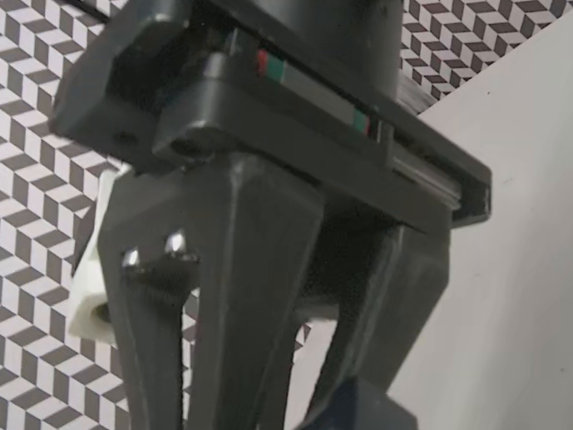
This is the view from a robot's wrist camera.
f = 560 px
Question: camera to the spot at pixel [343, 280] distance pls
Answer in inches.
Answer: 5.1 in.

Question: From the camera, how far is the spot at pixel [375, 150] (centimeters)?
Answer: 12.1 cm.

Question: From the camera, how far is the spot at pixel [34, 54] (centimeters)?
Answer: 65.1 cm.

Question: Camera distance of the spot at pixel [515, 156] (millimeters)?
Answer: 480 mm.

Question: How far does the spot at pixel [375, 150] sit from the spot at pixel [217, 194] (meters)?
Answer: 0.038 m.

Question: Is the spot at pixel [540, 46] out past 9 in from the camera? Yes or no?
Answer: Yes.

